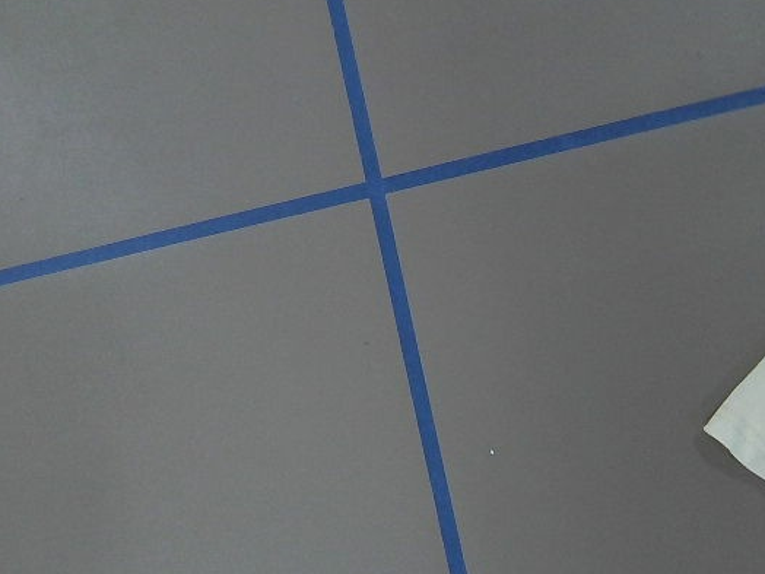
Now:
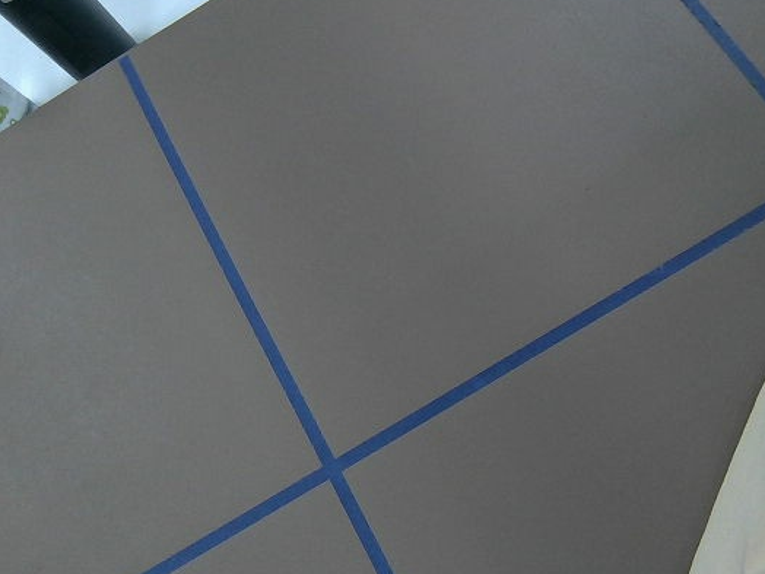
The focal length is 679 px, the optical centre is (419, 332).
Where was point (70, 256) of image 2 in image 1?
out of view
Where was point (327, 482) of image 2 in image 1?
[366, 201]
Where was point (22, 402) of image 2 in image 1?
[39, 9]
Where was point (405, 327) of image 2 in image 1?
[504, 54]
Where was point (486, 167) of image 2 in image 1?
out of view
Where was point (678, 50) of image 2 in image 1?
out of view
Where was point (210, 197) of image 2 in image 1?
out of view
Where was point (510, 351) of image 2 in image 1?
[615, 117]
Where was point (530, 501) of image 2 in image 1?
[581, 285]
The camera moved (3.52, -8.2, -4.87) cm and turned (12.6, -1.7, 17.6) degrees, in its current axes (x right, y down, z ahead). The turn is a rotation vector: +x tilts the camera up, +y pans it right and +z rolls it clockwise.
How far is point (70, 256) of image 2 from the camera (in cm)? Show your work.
In image 1: out of view, so can't triangulate
Depth by eye: about 54.5 cm
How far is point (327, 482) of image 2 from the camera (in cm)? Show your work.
In image 1: (366, 201)
Lens distortion: small
With the camera's turn undone = (366, 201) rotated by (-12.6, 1.7, -17.6) degrees = (373, 368)
Disparity in y = 368 - 482 = -114 px
Pixels from centre = 368 - 332 = 36 px
Depth = (focal length * move down - pixels from centre * move ahead) / disparity = (679 * (-8.2) - 36 * (-4.87)) / (-114) = (-5567.8 - (-175.32)) / (-114) = -5392.48 / (-114) = 47.3 cm
